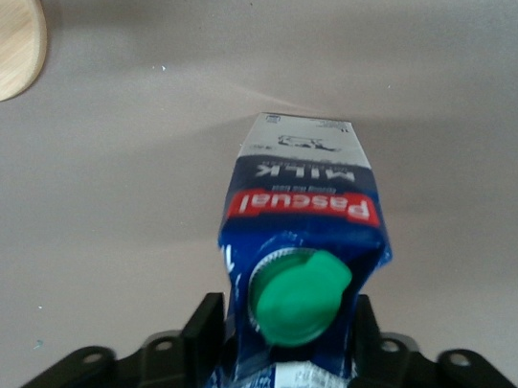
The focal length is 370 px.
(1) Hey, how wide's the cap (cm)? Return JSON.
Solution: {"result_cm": 3.5}
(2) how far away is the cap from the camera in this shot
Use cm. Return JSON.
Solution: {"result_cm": 12.1}
